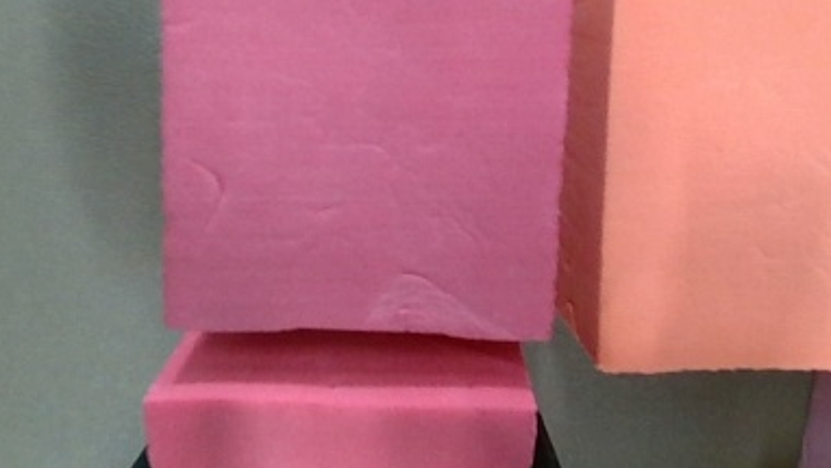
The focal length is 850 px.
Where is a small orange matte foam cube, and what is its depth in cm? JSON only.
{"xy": [777, 142], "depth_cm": 12.1}
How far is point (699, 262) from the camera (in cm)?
12.4
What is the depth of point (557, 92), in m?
0.122
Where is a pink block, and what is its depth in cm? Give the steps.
Position in the image: (366, 103)
Endpoints: (164, 132), (560, 146)
Span in the image = sqrt((560 - 164)^2 + (146 - 132)^2) = 396 px
Actual span ≈ 5.8 cm
Depth = focal length * actual span / span in the image = 850 * 5.8 / 396 = 12.4 cm
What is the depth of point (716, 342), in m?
0.125
